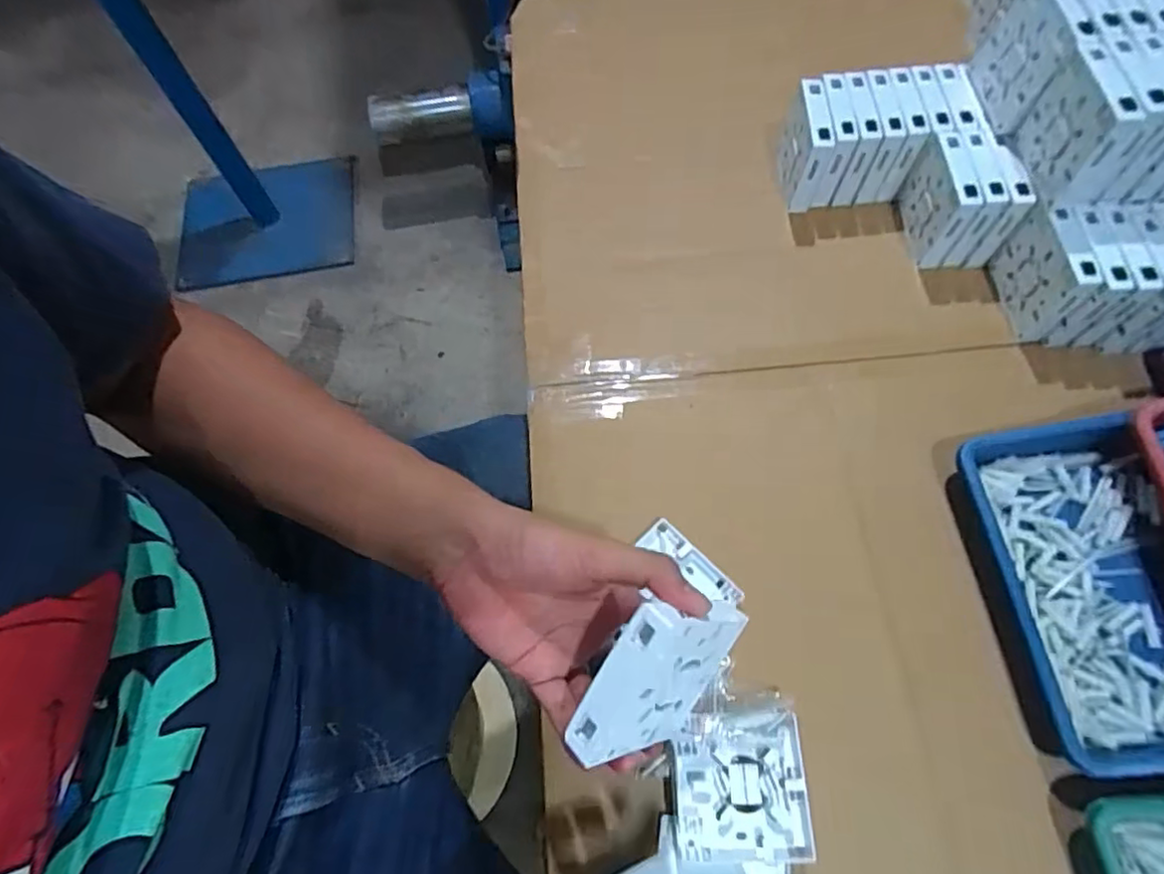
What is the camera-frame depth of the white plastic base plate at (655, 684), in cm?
32.3
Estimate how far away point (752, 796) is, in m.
0.40
